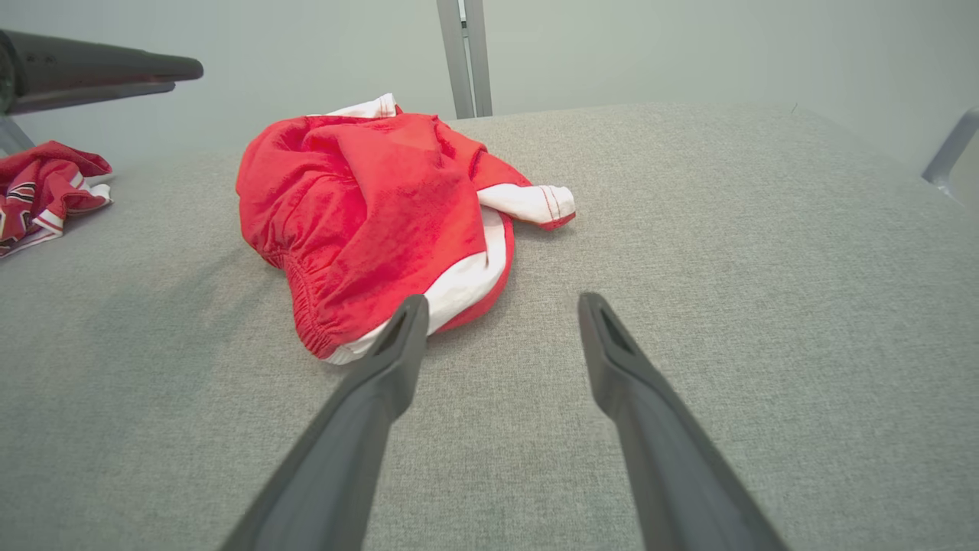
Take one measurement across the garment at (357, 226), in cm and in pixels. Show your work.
Actual span ≈ 19.4 cm
Endpoints: (265, 257), (520, 174)
Span in pixels = √((520 − 265)² + (257 − 174)²) = 268 px
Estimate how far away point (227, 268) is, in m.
0.293
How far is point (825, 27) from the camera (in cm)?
64.3
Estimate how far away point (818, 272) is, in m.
0.246
